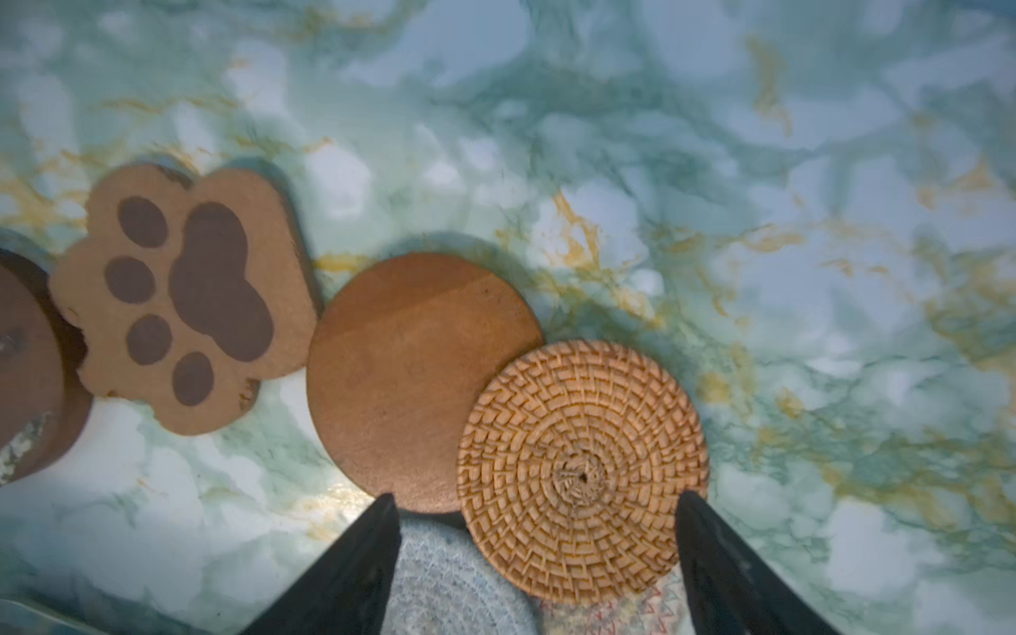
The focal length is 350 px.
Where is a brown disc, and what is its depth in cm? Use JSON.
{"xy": [425, 325], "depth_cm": 15.7}
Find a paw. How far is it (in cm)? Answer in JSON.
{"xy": [181, 287], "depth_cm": 16.6}
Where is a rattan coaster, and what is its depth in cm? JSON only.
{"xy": [583, 444], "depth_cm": 15.5}
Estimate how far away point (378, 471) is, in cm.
16.2
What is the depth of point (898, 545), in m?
0.161
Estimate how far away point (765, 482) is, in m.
0.163
